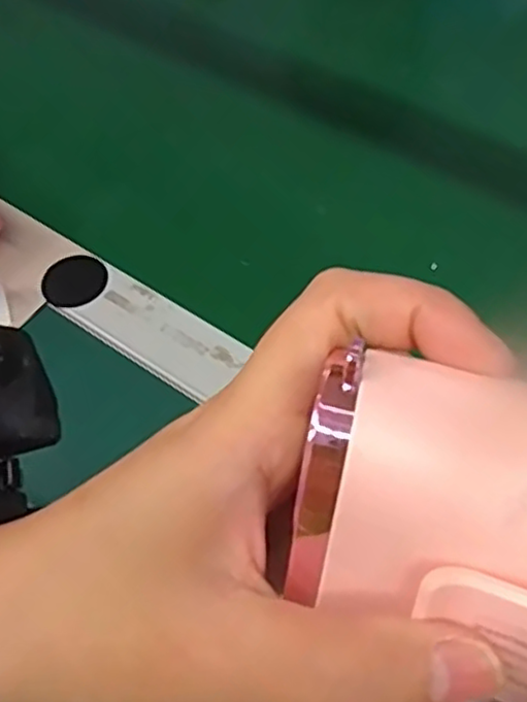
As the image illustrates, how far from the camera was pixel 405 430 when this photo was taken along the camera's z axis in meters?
0.120

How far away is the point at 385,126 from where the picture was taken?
21.23 inches

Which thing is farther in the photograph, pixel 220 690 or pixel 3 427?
pixel 3 427

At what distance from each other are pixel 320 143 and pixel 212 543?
43.0 cm

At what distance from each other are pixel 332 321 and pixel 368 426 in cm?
2.6

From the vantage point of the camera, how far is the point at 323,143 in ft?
1.701

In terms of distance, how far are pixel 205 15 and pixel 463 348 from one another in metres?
0.593

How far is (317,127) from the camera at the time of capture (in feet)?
1.701

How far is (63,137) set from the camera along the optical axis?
0.517 metres

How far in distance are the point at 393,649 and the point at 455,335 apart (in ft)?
0.184

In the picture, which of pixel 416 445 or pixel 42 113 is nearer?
pixel 416 445

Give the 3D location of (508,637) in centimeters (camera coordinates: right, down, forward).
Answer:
(4.1, 4.8, 11.9)

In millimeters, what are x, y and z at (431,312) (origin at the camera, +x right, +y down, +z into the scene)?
(32, -7, 134)

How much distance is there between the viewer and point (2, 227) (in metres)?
0.445

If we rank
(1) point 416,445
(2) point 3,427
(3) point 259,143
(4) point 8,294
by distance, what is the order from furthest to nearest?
(3) point 259,143, (4) point 8,294, (2) point 3,427, (1) point 416,445

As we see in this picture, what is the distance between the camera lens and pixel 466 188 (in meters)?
0.548

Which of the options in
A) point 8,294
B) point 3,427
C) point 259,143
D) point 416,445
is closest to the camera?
point 416,445

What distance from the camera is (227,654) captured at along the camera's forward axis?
0.409 feet

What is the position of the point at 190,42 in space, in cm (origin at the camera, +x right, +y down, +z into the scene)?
(-6.3, -26.7, 61.3)

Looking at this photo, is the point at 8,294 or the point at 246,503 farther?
the point at 8,294

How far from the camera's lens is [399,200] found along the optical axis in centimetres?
54.4
